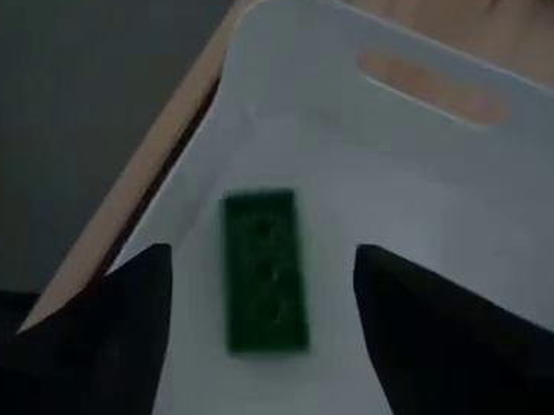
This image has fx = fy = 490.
What's the grasp width for the green brick? (in meters) Roughly is fine. Answer: 0.03
Check the length of the green brick. (in meters) Roughly is fine. Answer: 0.06
